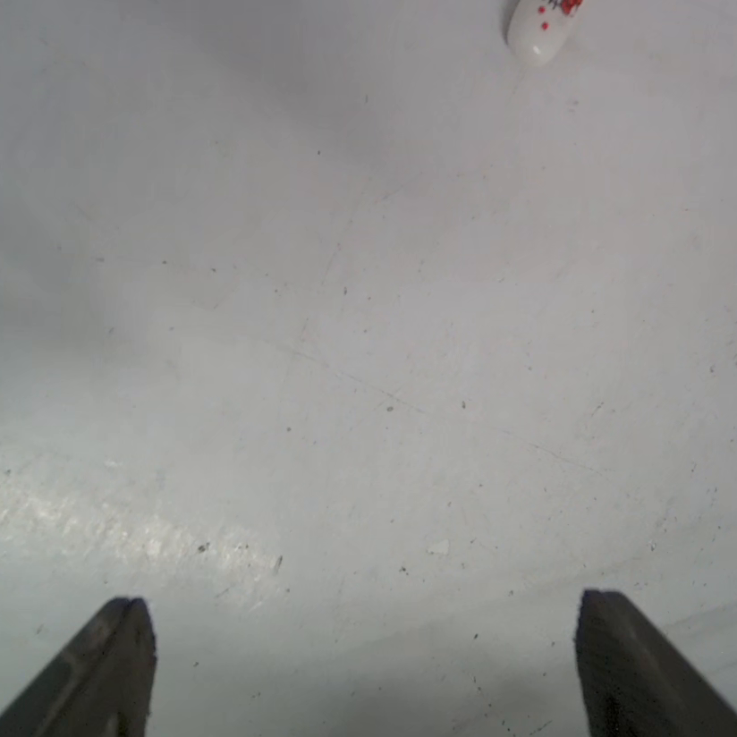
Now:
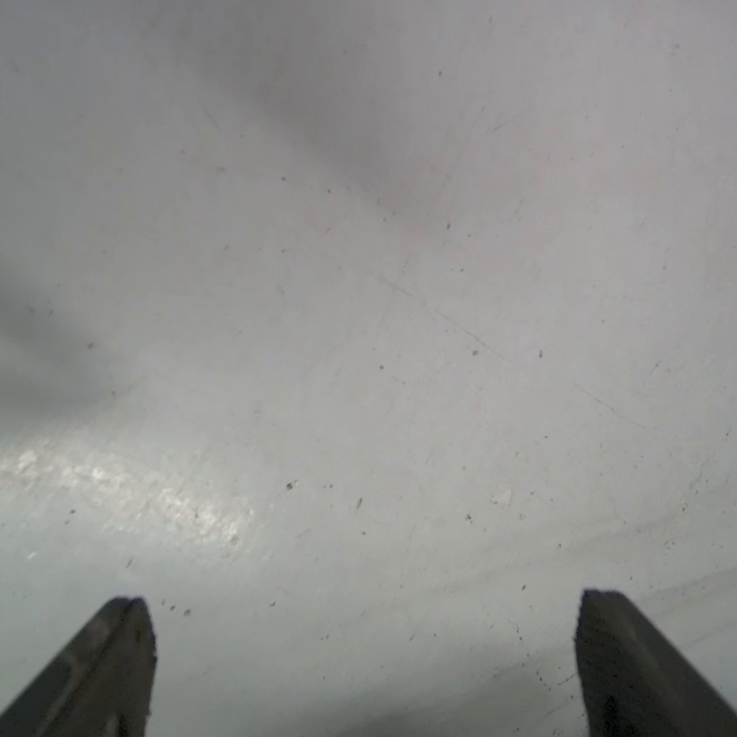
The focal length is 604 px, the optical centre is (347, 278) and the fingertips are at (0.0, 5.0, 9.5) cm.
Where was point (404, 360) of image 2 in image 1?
[313, 421]
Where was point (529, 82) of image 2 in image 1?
[415, 152]
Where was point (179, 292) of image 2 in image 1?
[67, 374]
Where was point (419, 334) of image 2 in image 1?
[325, 395]
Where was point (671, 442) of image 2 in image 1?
[627, 481]
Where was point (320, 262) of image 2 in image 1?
[211, 335]
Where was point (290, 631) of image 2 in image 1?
[217, 691]
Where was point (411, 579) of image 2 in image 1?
[346, 633]
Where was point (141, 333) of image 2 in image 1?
[32, 414]
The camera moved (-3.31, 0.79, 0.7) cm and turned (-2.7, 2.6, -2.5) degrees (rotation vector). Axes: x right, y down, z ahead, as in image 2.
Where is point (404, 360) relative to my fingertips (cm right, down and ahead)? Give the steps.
In image 1: (313, 421)
Lens distortion: small
Corrected for the turn = (313, 421) rotated by (2.7, -2.6, 2.5) degrees = (280, 390)
Disparity in x = 280 - 404 = -124 px
Pixels from centre = 280 - 347 = -67 px
Depth = (focal length * move right - pixels from centre * move ahead) / disparity = (604 * (-3.31) - (-67) * 0.7) / (-124) = (-1999.24 - (-46.9)) / (-124) = -1952.34 / (-124) = 15.7 cm
Right of the camera = (x - centre x) * depth / focal length = (404 - 347) * 15.7 / 604 = 1.5 cm
Down from the camera = (y - centre y) * depth / focal length = (360 - 278) * 15.7 / 604 = 2.1 cm
From the fingertips = (right, down, depth) - fingertips = (1.5, 2.1, 15.7) - (0.0, 5.0, 9.5) = (1.5, -2.9, 6.2) cm
If I closed now, would that point be between the fingertips? no
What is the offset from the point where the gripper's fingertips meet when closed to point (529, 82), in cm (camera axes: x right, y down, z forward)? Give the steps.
In image 1: (415, 152)
Lens distortion: small
Corrected for the turn = (415, 152) rotated by (2.7, -2.6, 2.5) degrees = (394, 125)
Disparity in x = 394 - 529 = -135 px
Pixels from centre = 394 - 347 = 47 px
Depth = (focal length * move right - pixels from centre * move ahead) / disparity = (604 * (-3.31) - 47 * 0.7) / (-135) = (-1999.24 - 32.9) / (-135) = -2032.14 / (-135) = 15.1 cm
Right of the camera ≈ 4.5 cm
Down from the camera ≈ -4.6 cm
From the fingertips = (right, down, depth) - fingertips = (4.5, -4.6, 15.1) - (0.0, 5.0, 9.5) = (4.5, -9.6, 5.6) cm
If I closed now, would that point be between the fingertips? no
